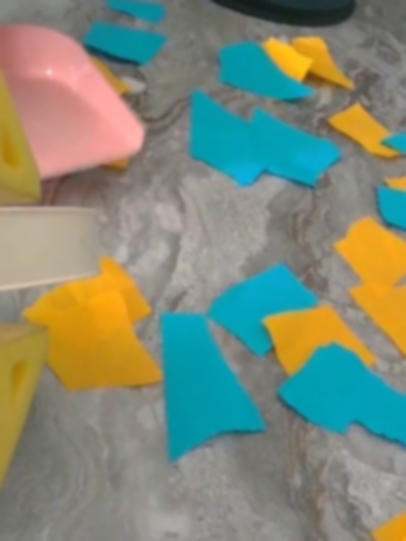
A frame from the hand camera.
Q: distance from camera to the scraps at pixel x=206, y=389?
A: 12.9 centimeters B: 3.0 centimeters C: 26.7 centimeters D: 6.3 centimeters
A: C
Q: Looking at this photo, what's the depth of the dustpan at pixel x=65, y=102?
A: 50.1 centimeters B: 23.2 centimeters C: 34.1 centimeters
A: C
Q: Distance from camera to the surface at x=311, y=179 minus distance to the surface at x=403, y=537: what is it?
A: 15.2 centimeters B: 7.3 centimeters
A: A
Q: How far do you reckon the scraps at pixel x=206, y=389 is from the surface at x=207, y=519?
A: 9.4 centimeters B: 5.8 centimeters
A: B
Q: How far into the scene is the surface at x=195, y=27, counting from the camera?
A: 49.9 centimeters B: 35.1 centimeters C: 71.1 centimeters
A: A
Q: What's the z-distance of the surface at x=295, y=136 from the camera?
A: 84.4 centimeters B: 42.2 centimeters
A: B
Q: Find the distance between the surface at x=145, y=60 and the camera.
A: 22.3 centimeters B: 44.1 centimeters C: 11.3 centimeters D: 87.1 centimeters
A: B
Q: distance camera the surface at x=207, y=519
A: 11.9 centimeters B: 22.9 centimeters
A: B
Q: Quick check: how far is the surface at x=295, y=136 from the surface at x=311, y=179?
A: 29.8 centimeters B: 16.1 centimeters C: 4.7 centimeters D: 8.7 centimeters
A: C
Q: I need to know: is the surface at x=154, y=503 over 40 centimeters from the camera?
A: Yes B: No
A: B
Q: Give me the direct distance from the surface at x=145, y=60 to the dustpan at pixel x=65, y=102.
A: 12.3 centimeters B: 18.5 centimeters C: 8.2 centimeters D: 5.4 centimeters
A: A
